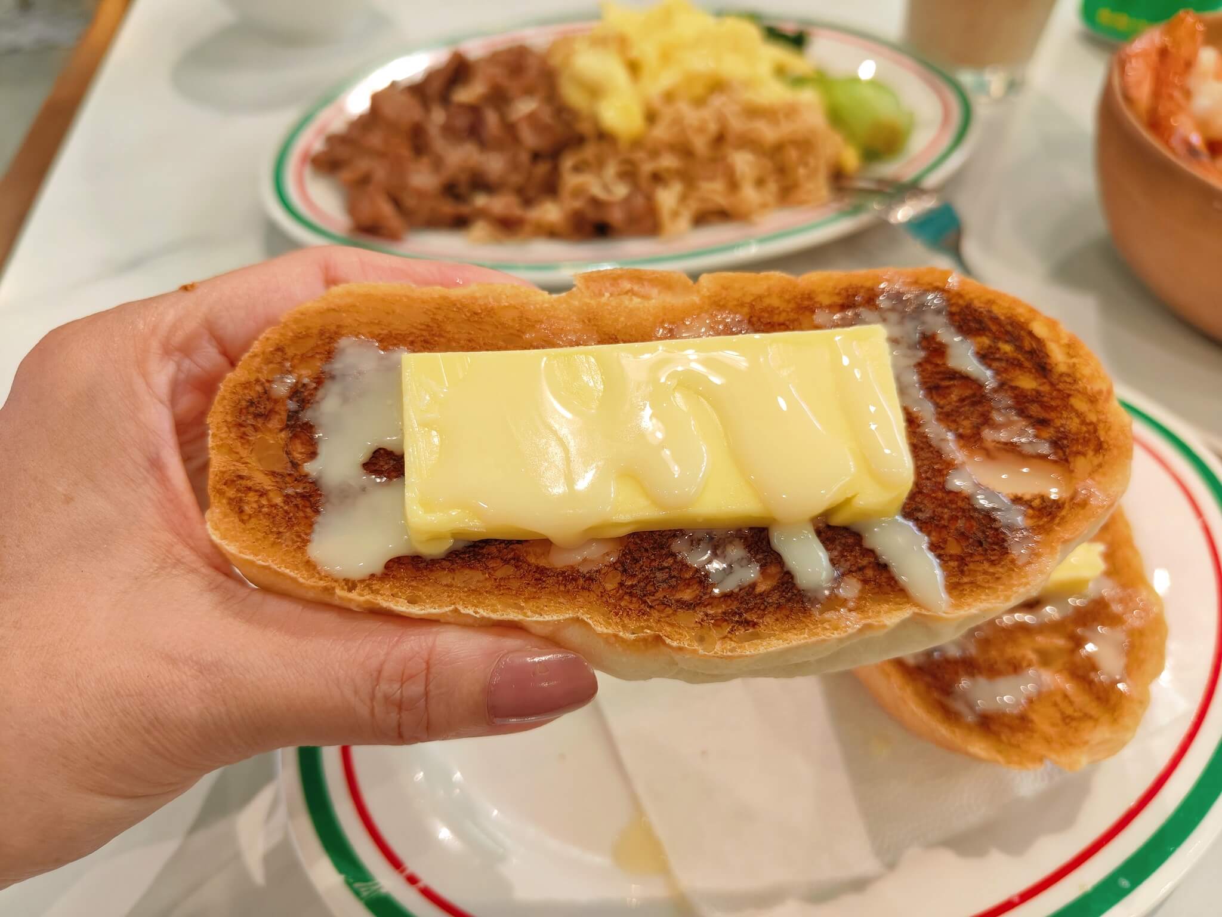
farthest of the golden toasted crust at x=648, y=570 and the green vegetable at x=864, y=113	The green vegetable.
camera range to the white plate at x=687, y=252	0.288 m.
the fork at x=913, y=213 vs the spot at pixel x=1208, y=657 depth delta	0.099 m.
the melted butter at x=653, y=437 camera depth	0.172 m.
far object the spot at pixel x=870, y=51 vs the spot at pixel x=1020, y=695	The spot at pixel x=870, y=51.
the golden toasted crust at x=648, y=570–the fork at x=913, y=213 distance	0.176 m.
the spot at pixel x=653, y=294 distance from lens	0.200 m.
